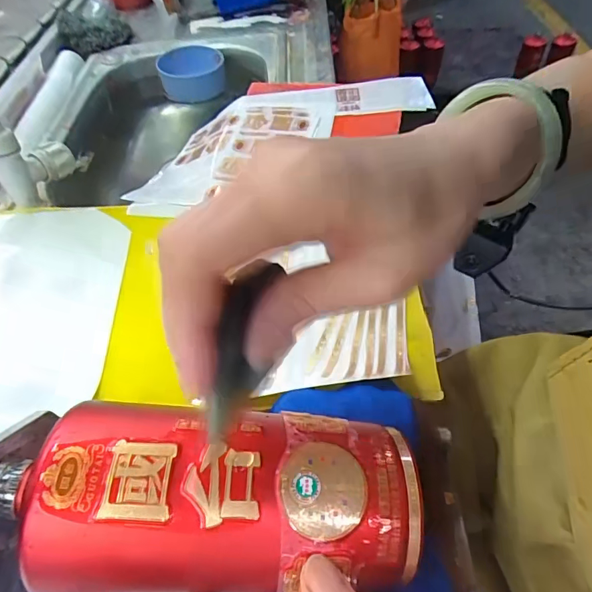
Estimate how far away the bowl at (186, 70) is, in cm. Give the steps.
Endpoints: (158, 74), (225, 74)
Actual size ≈ 11.6 cm
Apparent size = 225 - 158 = 67 px
Focal length ≈ 430 px
Depth = focal length * actual size / apparent size = 430 * 11.6 / 67 = 74.4 cm
